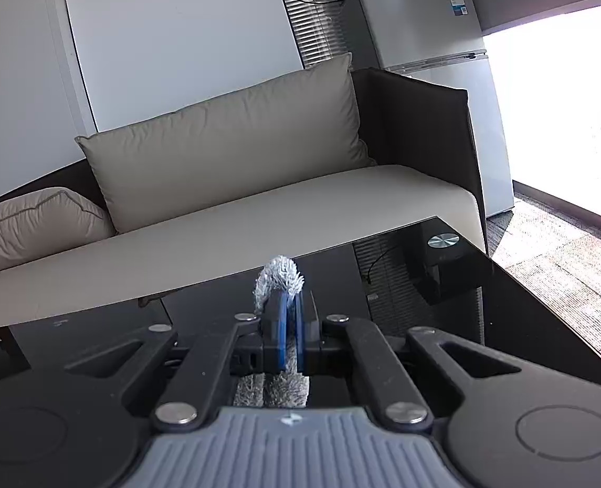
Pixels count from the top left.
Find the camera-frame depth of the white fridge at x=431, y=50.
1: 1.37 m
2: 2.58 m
1

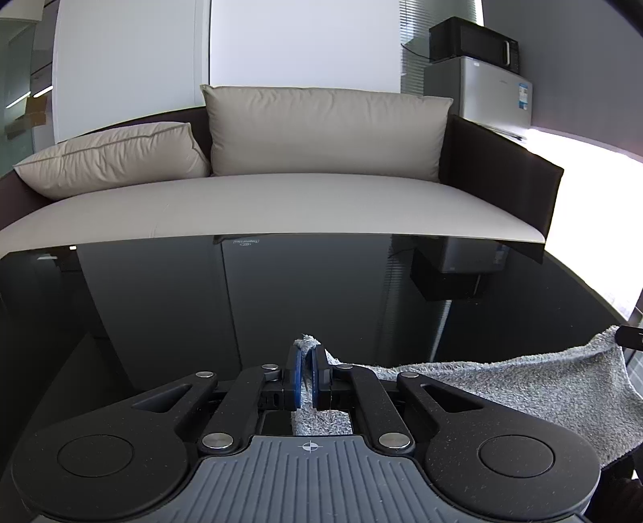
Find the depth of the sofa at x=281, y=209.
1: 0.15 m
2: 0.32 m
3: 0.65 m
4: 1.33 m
3

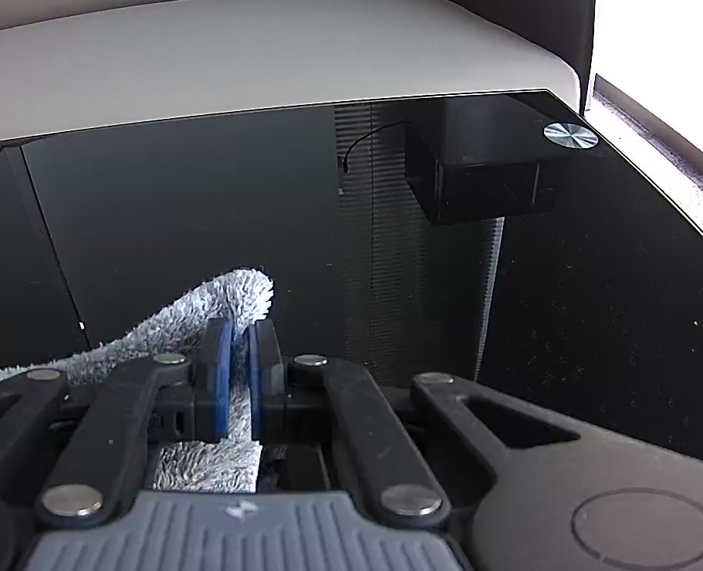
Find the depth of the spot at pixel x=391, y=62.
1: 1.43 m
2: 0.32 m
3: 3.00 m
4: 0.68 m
4

